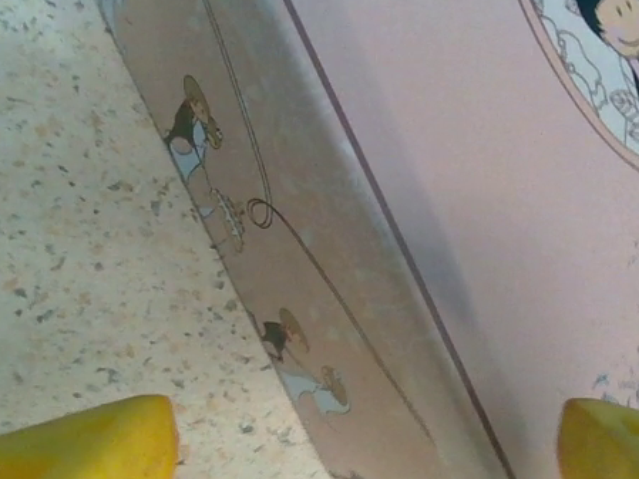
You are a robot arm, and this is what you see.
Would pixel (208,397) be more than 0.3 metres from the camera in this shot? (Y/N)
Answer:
N
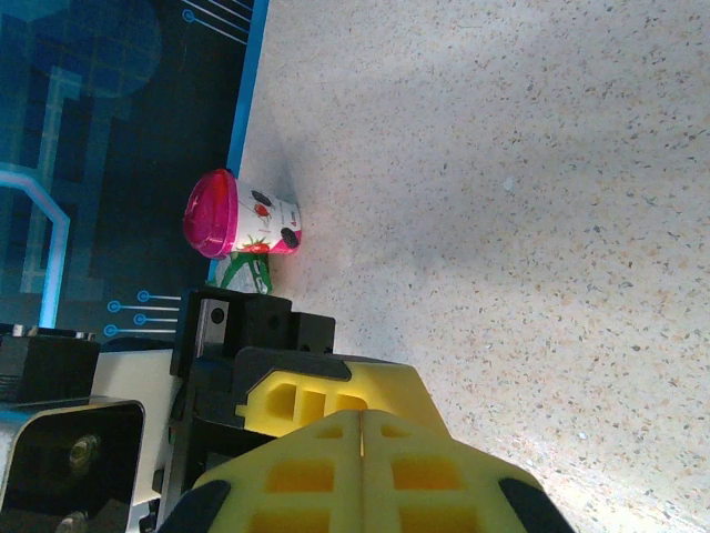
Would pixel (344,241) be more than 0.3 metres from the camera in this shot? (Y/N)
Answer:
Y
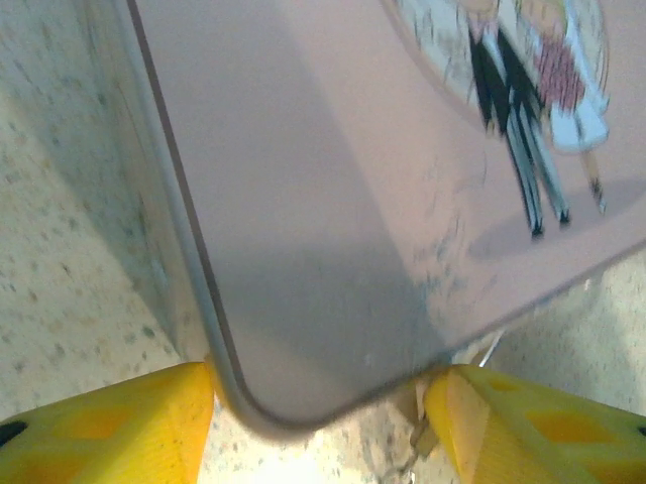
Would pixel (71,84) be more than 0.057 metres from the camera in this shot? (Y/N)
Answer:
Y
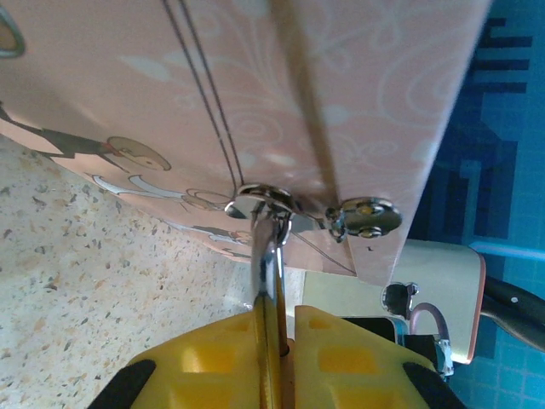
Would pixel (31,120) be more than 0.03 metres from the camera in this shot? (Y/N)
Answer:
Y
